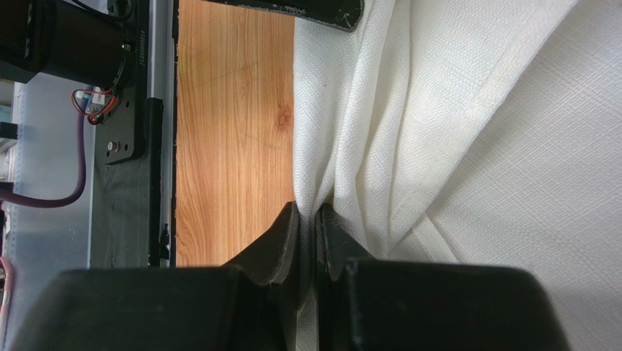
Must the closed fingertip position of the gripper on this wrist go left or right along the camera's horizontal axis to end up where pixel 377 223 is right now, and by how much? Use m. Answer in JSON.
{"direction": "right", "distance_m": 0.030}

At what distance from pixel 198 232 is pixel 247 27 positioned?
145mm

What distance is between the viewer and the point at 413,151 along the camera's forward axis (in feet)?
0.42

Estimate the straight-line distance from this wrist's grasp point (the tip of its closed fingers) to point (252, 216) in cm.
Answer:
5.4

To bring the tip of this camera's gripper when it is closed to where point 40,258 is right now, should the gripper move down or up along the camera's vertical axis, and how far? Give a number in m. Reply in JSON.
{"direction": "down", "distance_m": 0.106}

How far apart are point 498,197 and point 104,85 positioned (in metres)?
0.33

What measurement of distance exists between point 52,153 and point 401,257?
0.53 meters

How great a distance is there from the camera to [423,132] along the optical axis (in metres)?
0.12

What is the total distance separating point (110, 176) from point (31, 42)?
0.417 feet

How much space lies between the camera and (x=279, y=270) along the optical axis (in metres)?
0.07

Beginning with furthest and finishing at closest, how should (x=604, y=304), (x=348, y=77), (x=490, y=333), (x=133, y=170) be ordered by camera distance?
(x=133, y=170) > (x=348, y=77) > (x=604, y=304) > (x=490, y=333)

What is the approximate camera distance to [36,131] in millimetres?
524

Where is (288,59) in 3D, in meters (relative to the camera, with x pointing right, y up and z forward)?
(-0.011, 0.066, 0.182)

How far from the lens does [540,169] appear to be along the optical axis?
0.346 feet

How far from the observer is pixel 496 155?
0.11 metres

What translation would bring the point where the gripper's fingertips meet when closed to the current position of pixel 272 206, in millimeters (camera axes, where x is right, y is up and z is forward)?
(-19, -2, 33)

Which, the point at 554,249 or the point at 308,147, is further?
the point at 308,147

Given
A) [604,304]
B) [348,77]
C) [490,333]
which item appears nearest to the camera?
[490,333]

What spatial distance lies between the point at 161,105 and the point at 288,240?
9.62 inches

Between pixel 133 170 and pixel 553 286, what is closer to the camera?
pixel 553 286

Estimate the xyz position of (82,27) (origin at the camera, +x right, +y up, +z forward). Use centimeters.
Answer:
(-18.7, 12.1, 25.9)

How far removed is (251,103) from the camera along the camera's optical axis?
0.655 feet

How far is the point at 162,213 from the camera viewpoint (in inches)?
10.67

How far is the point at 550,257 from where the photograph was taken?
10.3cm

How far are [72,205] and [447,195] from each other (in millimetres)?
429

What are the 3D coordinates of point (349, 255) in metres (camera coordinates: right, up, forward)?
(0.011, -0.022, 0.084)

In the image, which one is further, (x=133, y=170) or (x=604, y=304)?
(x=133, y=170)
